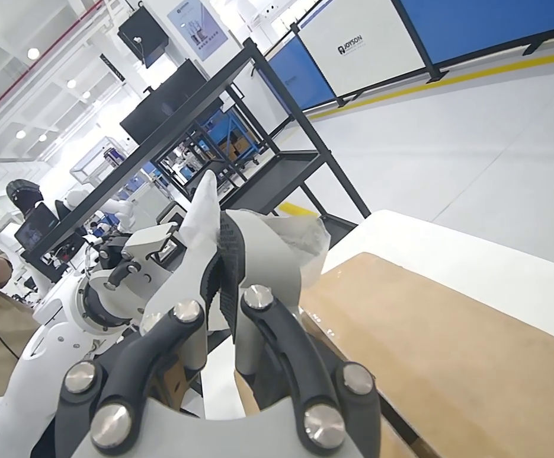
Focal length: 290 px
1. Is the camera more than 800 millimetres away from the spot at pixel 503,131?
Yes.
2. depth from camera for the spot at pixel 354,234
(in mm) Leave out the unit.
740
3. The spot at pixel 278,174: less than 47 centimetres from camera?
No.
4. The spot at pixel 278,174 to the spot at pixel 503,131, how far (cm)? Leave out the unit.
135
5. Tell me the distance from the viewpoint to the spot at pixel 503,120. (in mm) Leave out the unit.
1668
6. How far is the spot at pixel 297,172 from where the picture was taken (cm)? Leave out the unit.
89
